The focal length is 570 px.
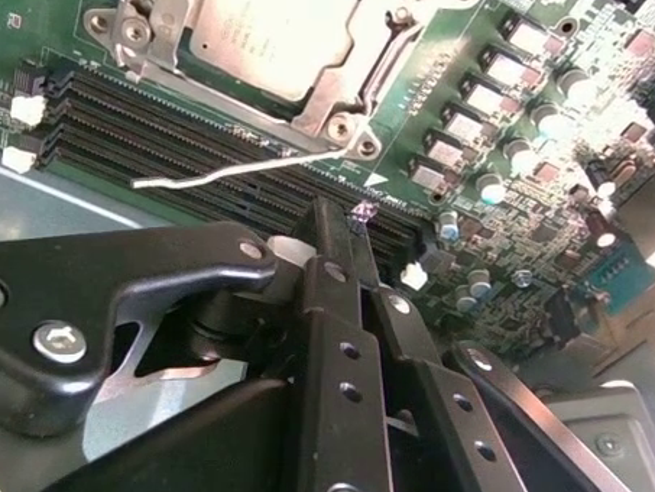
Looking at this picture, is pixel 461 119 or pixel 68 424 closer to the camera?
pixel 68 424

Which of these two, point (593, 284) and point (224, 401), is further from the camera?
point (593, 284)

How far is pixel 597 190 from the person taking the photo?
192mm

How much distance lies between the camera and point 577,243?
22.1 centimetres

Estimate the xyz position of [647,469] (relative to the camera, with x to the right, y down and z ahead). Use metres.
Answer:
(0.096, 0.067, 0.176)

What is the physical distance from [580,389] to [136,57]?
0.201 metres

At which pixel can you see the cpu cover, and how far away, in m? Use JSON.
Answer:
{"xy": [415, 16], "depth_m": 0.166}

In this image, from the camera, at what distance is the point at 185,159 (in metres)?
0.201

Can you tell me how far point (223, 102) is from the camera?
0.611 ft

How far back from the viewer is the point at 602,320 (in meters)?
0.223

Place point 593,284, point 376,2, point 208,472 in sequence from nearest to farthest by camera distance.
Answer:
point 208,472 < point 376,2 < point 593,284

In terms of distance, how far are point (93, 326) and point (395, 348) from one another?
5.7 centimetres

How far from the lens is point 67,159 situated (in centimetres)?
20.1

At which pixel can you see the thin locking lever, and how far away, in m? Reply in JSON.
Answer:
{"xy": [236, 172], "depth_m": 0.204}

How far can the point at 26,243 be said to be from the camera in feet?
0.267

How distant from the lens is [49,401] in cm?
6.4

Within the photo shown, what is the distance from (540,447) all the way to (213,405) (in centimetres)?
5.9

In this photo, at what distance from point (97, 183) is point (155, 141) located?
3.2 cm

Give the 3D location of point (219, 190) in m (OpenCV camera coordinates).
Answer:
(-0.040, -0.020, 0.209)
